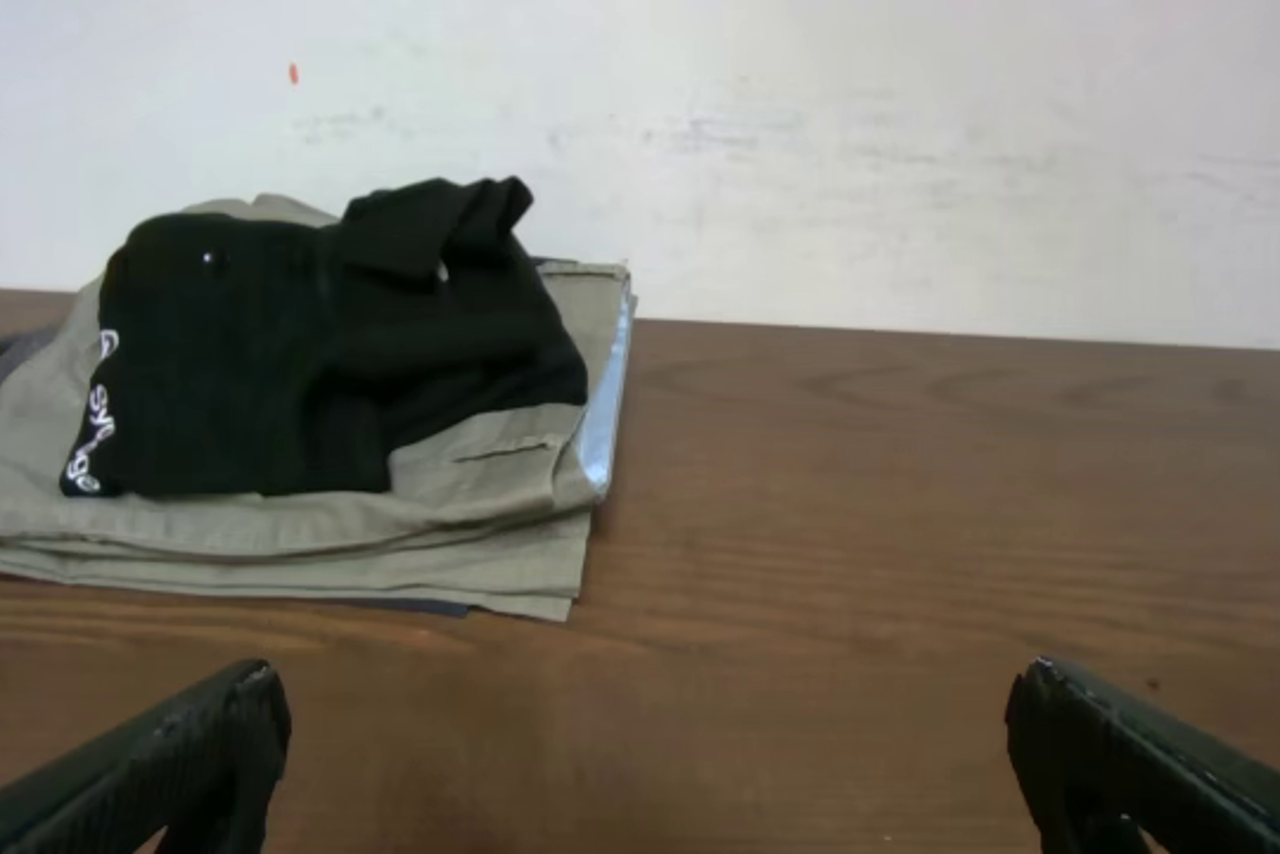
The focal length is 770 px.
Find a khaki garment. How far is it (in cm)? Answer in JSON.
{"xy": [470, 537], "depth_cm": 32.4}
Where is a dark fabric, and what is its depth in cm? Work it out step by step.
Position in the image: (306, 345)
Opposite edges: (94, 377), (557, 316)
Span in the image = sqrt((557 - 94)^2 + (377 - 316)^2) = 467 px
True span: about 20.5 cm
Depth = focal length * true span / span in the image = 770 * 20.5 / 467 = 33.8 cm
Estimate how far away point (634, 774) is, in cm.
27.1
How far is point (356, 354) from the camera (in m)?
0.330
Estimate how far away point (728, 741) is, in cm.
28.7
